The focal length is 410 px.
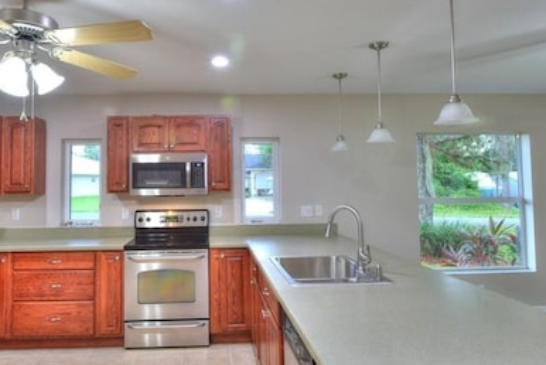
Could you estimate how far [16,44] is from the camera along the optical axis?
167cm

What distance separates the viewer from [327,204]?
14.3 feet

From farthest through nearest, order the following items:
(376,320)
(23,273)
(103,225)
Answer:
(103,225) → (23,273) → (376,320)

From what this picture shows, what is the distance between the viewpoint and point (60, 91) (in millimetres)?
3718

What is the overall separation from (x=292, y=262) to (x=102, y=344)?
1.97 meters

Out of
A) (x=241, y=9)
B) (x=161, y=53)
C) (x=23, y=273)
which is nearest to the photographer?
(x=241, y=9)

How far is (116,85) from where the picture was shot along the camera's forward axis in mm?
3578

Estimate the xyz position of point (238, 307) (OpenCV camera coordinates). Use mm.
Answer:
(-328, 1107, 3669)

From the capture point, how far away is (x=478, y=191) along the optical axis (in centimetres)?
482

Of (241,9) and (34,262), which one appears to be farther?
(34,262)

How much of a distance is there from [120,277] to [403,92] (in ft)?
11.0

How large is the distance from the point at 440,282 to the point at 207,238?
2.33 metres

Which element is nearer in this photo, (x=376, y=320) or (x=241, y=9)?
(x=376, y=320)

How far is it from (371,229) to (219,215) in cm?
159

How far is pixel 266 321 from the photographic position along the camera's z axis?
8.58 feet

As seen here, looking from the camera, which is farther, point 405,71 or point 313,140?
point 313,140

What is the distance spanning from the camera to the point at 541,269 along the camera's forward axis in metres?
4.80

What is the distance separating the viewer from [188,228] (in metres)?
4.06

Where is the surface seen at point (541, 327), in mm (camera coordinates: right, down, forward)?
(932, 505, 1595)

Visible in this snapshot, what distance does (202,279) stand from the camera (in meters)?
3.59

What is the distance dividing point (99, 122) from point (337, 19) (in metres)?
2.73

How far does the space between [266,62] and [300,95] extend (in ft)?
4.09

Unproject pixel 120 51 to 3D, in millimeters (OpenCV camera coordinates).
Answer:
(-1058, -908, 2651)
